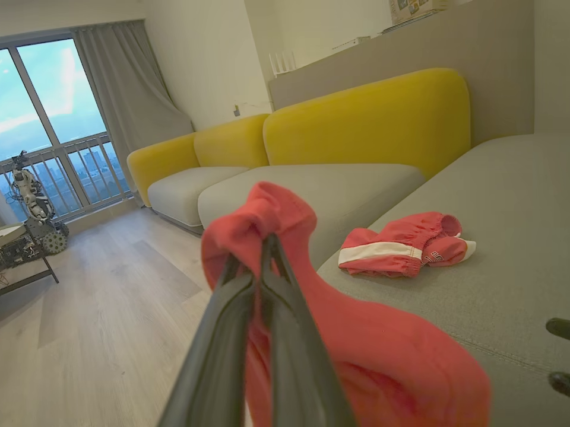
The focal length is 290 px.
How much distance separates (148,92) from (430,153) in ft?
10.323

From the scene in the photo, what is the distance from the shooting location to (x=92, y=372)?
1020mm

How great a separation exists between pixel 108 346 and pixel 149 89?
2938mm

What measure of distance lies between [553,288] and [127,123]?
12.068 ft

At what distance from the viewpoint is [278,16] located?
213.9cm

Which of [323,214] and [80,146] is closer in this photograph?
[323,214]

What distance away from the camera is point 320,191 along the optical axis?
109.1 cm

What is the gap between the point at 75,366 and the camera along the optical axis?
106.5 centimetres

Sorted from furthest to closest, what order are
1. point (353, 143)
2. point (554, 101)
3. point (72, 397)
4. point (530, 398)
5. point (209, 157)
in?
point (209, 157)
point (353, 143)
point (554, 101)
point (72, 397)
point (530, 398)

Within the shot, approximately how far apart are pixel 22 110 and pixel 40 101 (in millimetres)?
190

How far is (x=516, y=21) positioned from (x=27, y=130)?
12.982 feet

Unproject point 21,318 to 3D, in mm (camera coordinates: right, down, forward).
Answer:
(-1511, 606, 1523)

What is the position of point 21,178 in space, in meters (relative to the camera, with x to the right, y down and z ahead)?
(-2.418, -0.322, 2.423)

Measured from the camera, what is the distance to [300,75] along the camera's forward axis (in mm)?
1856

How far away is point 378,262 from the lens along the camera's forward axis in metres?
0.531

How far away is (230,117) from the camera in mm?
2694

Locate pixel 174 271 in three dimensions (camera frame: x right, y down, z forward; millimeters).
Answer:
(-630, 327, 1610)

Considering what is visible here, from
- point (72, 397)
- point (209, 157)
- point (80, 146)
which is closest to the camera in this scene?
point (72, 397)

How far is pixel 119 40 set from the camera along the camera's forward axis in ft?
9.663

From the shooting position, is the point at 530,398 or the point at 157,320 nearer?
the point at 530,398

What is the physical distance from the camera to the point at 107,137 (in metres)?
3.252

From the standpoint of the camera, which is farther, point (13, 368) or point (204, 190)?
point (204, 190)

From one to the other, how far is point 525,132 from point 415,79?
1.529ft
